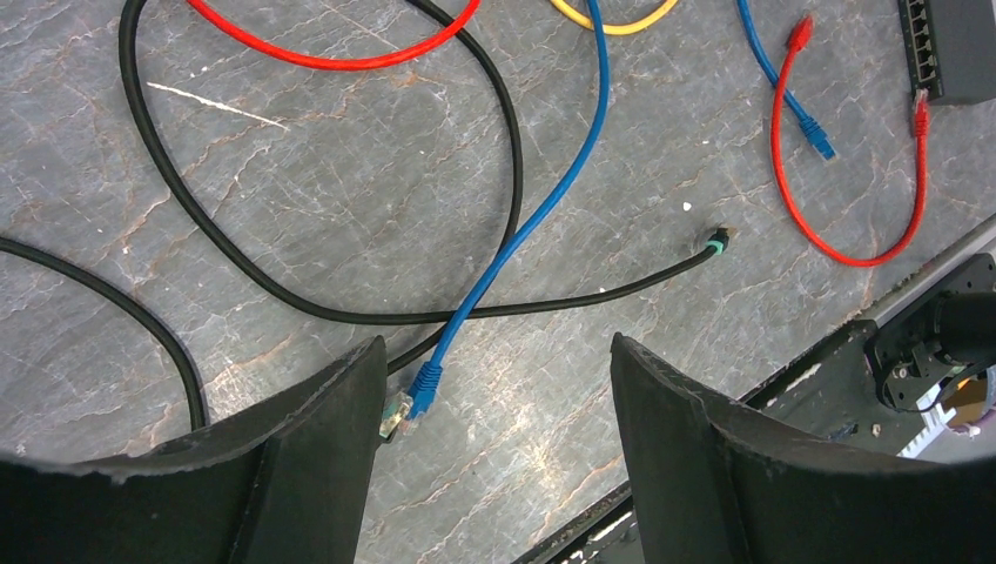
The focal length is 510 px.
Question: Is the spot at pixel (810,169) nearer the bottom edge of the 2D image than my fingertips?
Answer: no

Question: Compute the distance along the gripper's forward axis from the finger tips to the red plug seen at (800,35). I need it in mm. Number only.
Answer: 345

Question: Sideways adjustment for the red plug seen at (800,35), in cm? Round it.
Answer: 25 right

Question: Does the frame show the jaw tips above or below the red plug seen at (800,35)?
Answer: below

